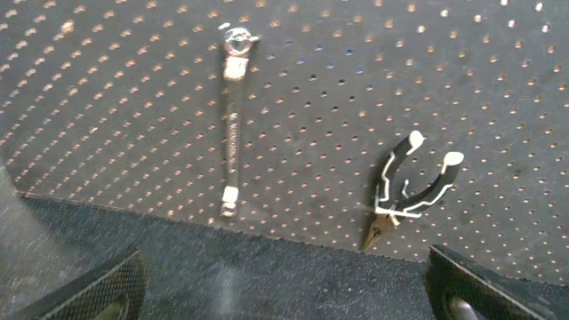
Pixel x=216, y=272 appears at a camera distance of 319 millimetres.
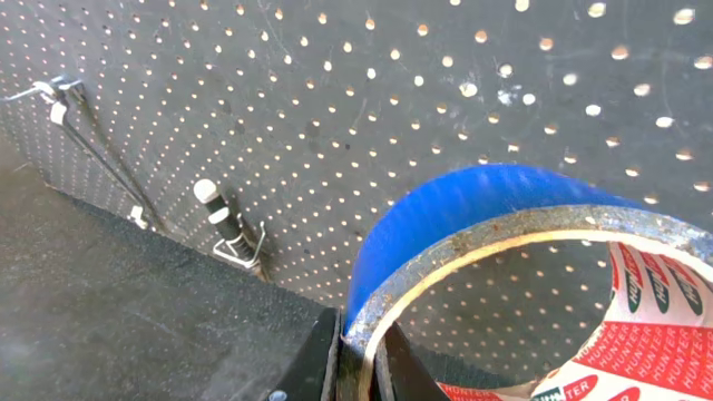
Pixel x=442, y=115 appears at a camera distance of 189 millimetres.
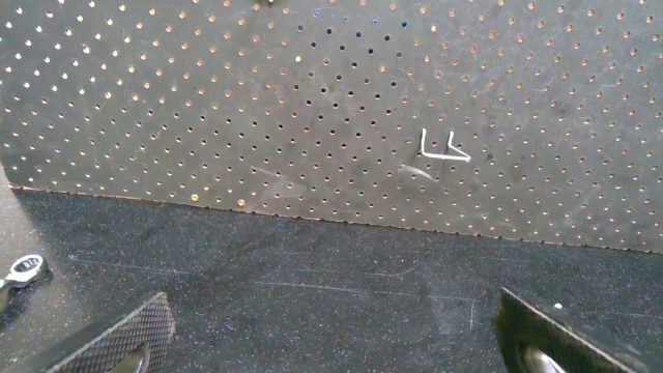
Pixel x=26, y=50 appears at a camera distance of 306 millimetres.
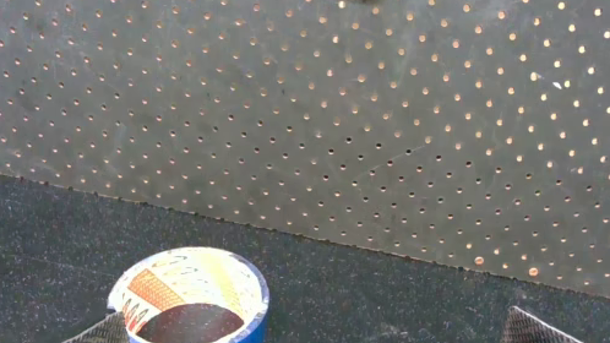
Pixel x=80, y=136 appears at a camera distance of 378 millimetres.
